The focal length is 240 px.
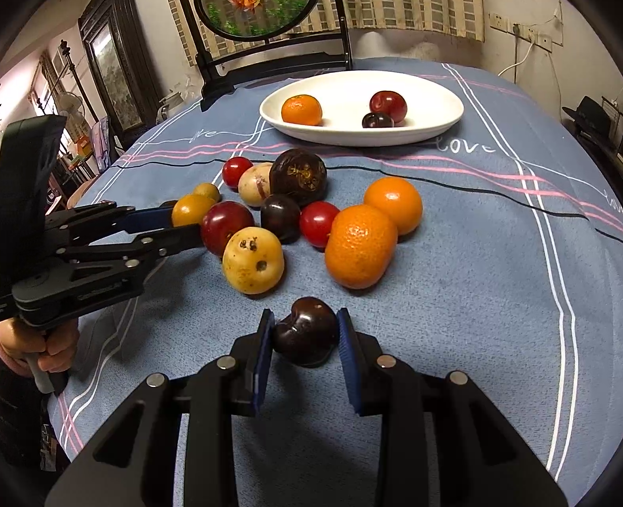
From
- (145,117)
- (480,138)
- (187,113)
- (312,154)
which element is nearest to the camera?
(312,154)

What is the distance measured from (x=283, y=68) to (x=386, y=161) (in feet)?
1.37

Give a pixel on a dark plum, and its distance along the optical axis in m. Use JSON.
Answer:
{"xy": [306, 337], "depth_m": 0.102}

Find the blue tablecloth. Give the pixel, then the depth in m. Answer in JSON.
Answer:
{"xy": [489, 293], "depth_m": 0.114}

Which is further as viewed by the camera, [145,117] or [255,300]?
[145,117]

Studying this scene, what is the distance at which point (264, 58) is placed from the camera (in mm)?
928

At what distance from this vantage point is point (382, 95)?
8.29 inches

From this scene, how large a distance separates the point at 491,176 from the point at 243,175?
217 mm

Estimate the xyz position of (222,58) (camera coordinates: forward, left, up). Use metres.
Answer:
(0.412, 0.210, 0.465)

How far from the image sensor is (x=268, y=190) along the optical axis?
0.594 ft

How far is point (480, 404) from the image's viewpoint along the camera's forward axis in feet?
0.16

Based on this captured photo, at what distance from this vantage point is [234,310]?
141 mm

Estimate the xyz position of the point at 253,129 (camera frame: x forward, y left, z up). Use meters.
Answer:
(0.297, 0.079, 0.170)

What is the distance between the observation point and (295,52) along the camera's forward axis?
877 mm

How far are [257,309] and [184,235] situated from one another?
71mm

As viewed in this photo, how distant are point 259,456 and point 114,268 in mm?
117

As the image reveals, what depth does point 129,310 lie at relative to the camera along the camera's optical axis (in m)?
0.15

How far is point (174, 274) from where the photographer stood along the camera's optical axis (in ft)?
0.55
